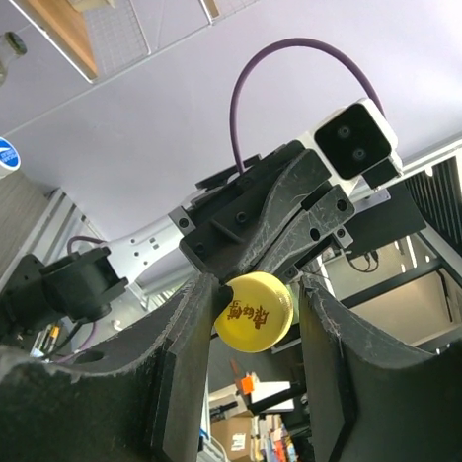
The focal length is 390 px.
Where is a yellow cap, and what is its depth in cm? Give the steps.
Pixel: (257, 319)
Endpoints: (244, 352), (268, 273)
Apparent size = sqrt((268 - 244)^2 + (352 - 273)^2) = 83 px
Real size: about 3.2 cm
Depth = focal length * real size / apparent size = 390 * 3.2 / 83 = 15.0 cm
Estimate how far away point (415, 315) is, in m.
4.452
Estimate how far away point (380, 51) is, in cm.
70.5
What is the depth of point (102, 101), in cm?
67.4
